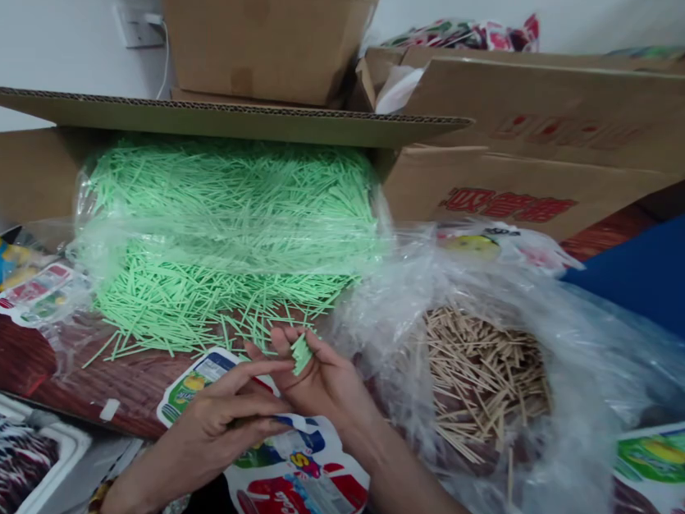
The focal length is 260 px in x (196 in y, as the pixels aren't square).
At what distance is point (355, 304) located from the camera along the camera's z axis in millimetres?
423

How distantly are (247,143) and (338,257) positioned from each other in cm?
34.5

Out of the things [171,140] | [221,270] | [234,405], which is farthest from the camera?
[171,140]

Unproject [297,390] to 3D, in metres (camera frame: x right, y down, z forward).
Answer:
(-0.044, 0.178, 0.252)

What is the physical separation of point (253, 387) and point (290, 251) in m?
0.251

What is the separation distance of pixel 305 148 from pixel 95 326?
0.541m

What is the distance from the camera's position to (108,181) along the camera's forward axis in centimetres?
34.1

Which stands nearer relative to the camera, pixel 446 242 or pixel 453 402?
pixel 453 402

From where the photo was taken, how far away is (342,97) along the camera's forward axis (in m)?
0.720

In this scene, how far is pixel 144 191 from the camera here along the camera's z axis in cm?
36.9

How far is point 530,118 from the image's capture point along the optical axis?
0.513m

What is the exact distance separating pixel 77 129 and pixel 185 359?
0.496 m

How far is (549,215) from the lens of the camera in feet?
2.339

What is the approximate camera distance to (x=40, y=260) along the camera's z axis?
1.134 ft

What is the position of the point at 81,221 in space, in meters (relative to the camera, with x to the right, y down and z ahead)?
(-0.426, -0.083, 0.321)

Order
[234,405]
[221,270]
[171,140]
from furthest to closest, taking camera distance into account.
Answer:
1. [171,140]
2. [221,270]
3. [234,405]

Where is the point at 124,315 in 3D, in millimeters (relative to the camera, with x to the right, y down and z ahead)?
(-342, 125, 326)

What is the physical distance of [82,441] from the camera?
0.280m

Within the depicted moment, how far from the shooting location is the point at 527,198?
668mm

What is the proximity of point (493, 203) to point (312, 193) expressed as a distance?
0.398m

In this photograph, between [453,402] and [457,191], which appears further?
[457,191]

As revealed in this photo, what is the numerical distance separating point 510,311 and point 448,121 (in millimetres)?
420

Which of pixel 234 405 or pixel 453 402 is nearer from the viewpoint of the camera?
pixel 234 405
